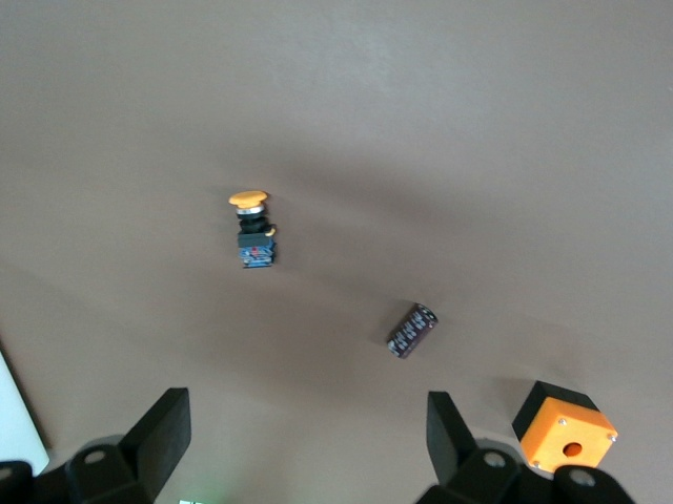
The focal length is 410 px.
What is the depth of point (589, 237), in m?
0.441
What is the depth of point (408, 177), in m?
0.432
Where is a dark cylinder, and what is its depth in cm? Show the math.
Location: (419, 320)
Edges: (391, 352), (429, 310)
Apparent size = √((429 - 391)² + (352 - 310)²) = 57 px
Actual size ≈ 6.6 cm
Distance = focal length × actual size / apparent size = 410 × 6.6 / 57 = 47.5 cm
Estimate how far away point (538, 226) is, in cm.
44.1
